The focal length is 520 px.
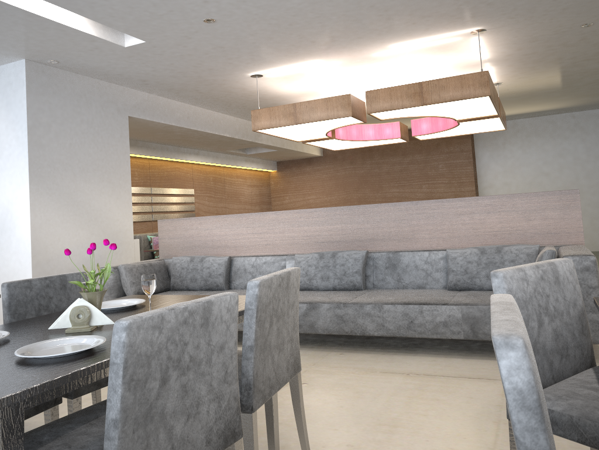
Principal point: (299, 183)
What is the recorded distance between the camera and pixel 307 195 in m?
11.0

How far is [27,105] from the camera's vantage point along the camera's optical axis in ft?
15.0

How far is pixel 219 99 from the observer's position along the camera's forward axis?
6589 mm

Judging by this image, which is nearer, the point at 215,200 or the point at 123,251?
the point at 123,251

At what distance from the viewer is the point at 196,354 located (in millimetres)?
1194

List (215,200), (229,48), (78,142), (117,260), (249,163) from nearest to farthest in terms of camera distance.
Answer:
(229,48) → (78,142) → (117,260) → (215,200) → (249,163)

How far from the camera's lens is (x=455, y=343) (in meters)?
3.58

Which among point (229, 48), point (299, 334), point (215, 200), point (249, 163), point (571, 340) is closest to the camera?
point (571, 340)

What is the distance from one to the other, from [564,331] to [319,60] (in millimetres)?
4153

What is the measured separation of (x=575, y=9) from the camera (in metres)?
4.27

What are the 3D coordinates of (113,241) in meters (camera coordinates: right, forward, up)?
(-1.93, 5.37, -0.60)

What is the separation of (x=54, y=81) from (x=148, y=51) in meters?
1.02

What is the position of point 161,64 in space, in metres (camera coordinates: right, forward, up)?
(-1.34, 5.02, 1.16)

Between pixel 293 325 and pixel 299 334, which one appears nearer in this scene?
pixel 293 325

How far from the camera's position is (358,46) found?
4.87 metres

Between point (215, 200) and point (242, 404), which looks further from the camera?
point (215, 200)

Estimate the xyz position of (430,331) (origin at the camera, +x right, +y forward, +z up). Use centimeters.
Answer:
(82, 325, -93)

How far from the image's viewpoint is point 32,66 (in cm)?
467

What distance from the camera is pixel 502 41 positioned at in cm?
499

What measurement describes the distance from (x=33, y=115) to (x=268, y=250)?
2430mm

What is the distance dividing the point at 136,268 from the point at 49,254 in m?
0.86

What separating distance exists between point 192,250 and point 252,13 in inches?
92.1

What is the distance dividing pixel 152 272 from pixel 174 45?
79.3 inches
